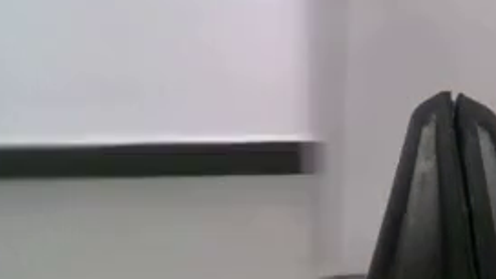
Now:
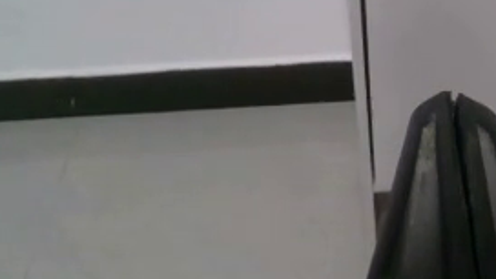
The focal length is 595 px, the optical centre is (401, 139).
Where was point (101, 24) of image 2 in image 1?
[29, 236]
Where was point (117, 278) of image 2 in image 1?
out of view
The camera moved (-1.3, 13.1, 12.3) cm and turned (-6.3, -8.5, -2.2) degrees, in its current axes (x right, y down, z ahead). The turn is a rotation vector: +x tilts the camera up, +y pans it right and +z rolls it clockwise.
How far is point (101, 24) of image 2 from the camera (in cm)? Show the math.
Same point in image 1: (29, 236)
Lens distortion: small
Corrected for the turn = (29, 236) rotated by (6.3, 8.5, 2.2) degrees = (143, 153)
Shift in y = 153 - 24 = 129 px
Pixels from centre = 153 - 139 = 14 px
Depth = (focal length * move down - pixels from centre * move ahead) / shift = (595 * 13.1 - 14 * 12.3) / 129 = (7794.5 - 172.2) / 129 = 7622.3 / 129 = 59.1 cm
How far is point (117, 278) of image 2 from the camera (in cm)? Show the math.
Same point in image 1: out of view, so can't triangulate
Depth: about 55.2 cm
